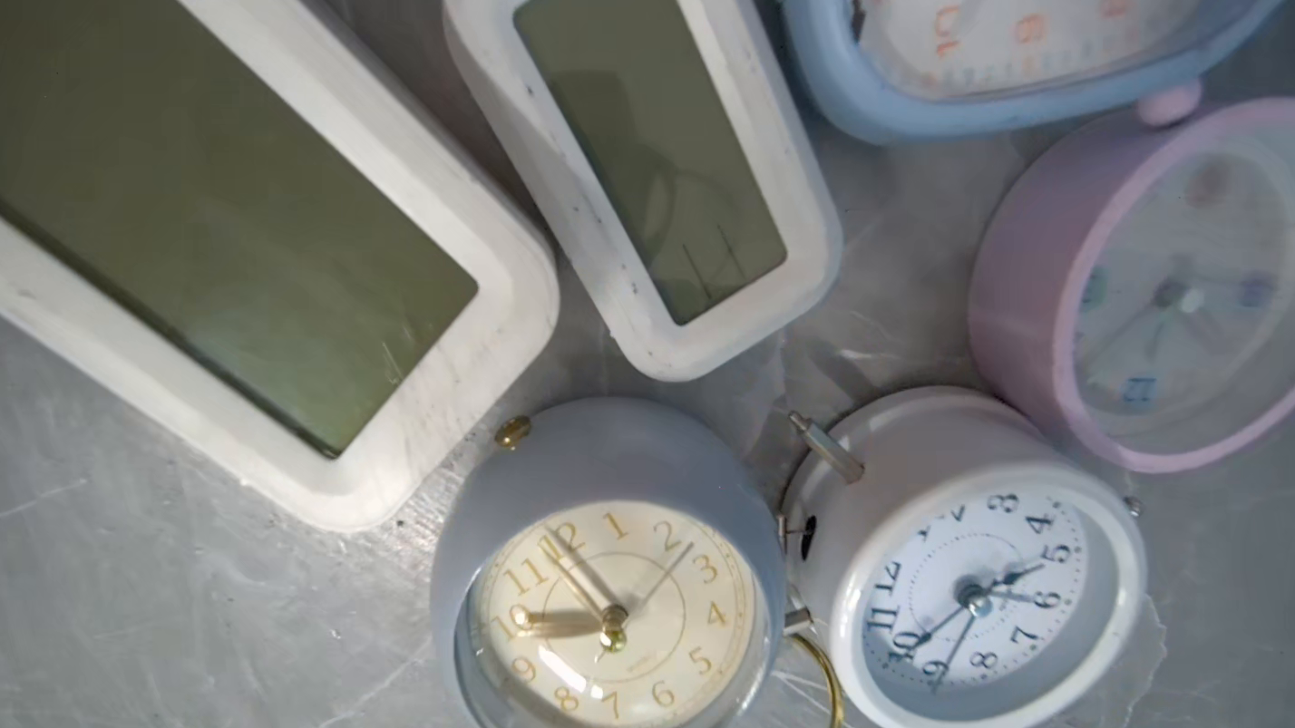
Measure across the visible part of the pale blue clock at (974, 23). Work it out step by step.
Physical span ≈ 8.6 cm
Edges: (785, 23), (1260, 23)
Span in the image = 1260 − 785 = 475 px
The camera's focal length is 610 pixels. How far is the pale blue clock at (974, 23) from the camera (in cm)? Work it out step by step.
Depth = focal length × physical span ÷ span in the image = 610 × 8.6 ÷ 475 = 11.0 cm
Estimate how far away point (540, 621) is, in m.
0.141
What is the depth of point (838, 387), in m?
0.177
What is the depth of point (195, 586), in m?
0.173
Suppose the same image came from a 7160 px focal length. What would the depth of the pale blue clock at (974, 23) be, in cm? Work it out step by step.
Depth = focal length × physical span ÷ span in the image = 7160 × 8.6 ÷ 475 = 129.6 cm
